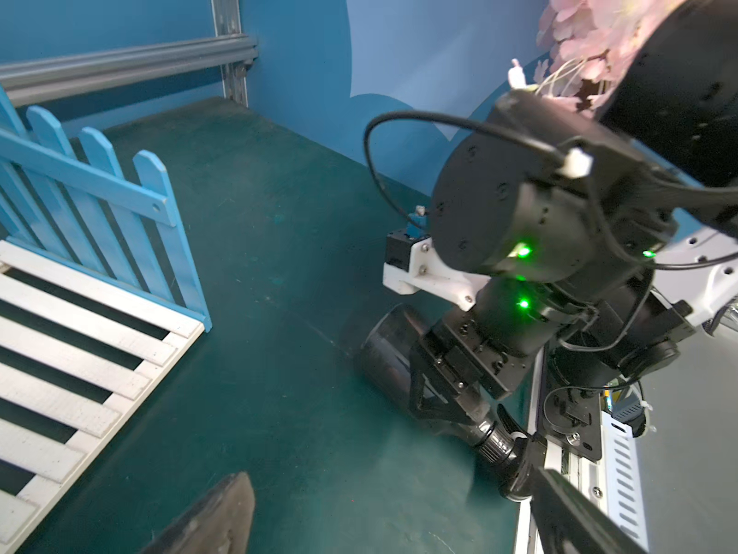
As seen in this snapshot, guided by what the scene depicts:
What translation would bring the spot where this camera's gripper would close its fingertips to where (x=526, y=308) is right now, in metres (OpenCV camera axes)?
(0.089, -0.039, 0.090)

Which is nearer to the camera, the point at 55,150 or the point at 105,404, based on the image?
the point at 55,150

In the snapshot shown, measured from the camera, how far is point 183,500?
22.7cm

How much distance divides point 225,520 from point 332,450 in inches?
8.07

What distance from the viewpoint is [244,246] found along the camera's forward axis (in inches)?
15.63

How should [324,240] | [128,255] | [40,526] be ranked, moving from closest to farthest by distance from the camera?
1. [40,526]
2. [128,255]
3. [324,240]

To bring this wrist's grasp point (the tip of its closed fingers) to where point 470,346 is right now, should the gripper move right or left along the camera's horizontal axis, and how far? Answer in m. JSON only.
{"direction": "right", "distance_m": 0.062}

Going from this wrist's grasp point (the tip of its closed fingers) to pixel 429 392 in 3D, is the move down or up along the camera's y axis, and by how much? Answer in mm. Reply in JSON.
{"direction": "down", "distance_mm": 31}

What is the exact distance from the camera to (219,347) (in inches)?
12.09

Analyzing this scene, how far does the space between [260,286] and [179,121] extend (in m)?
0.357

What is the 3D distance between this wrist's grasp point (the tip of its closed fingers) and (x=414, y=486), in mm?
205

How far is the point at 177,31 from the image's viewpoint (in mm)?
554

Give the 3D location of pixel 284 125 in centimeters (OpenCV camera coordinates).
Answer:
(-17.0, -28.7, 67.3)

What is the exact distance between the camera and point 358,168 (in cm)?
57.5

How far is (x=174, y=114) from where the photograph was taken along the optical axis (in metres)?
0.557

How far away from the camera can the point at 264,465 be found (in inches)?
9.84

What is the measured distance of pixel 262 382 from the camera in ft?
0.960

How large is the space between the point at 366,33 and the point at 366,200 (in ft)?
0.826

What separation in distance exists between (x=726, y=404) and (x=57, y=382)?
76.4cm

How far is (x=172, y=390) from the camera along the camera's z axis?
10.81 inches

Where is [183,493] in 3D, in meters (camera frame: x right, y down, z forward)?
(-0.136, 0.150, 0.230)

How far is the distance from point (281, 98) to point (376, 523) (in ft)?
2.230

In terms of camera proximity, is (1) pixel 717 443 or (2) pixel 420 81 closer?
(1) pixel 717 443

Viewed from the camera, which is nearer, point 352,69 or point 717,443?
point 717,443

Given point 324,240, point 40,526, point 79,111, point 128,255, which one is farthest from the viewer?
point 79,111

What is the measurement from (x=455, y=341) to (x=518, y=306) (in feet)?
0.149

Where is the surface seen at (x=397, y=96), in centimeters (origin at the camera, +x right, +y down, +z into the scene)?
(5.2, -29.0, 55.7)
